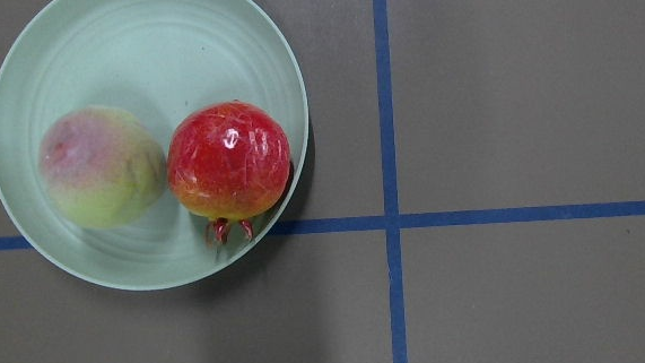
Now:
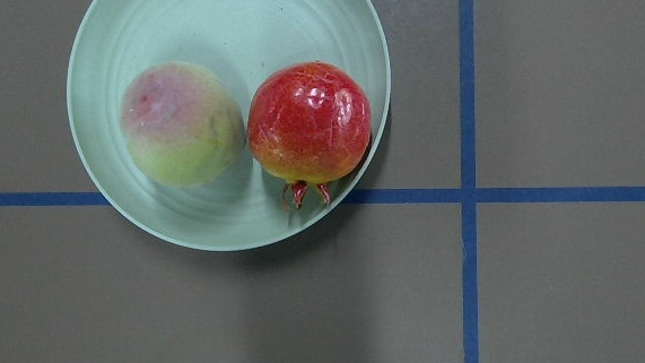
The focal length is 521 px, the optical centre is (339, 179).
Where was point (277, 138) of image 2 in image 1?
[193, 179]
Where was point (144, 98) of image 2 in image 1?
[59, 145]
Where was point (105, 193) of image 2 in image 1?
[29, 239]
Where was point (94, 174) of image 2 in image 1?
[17, 220]
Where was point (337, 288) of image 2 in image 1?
[268, 320]
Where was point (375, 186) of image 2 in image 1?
[302, 216]
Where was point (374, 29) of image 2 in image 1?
[291, 67]
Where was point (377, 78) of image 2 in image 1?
[297, 113]
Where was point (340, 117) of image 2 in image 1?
[254, 155]
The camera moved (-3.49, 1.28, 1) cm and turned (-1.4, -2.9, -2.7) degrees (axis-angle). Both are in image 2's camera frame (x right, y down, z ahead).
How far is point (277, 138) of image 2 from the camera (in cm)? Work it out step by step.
Same point in image 1: (193, 179)
Lens distortion: small
Corrected for the turn = (193, 179) rotated by (1.4, 2.9, 2.7) degrees = (221, 160)
Parallax in x = 221 - 277 = -56 px
Pixels from centre = 221 - 339 = -118 px
Depth = (focal length * move right - pixels from centre * move ahead) / parallax = (521 * (-3.49) - (-118) * 1) / (-56) = (-1818.29 - (-118)) / (-56) = -1700.29 / (-56) = 30.4 cm
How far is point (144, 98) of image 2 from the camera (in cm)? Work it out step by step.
Same point in image 1: (59, 145)
Lens distortion: small
Corrected for the turn = (59, 145) rotated by (1.4, 2.9, 2.7) degrees = (94, 121)
Parallax in x = 94 - 144 = -50 px
Pixels from centre = 94 - 339 = -245 px
Depth = (focal length * move right - pixels from centre * move ahead) / parallax = (521 * (-3.49) - (-245) * 1) / (-50) = (-1818.29 - (-245)) / (-50) = -1573.29 / (-50) = 31.5 cm
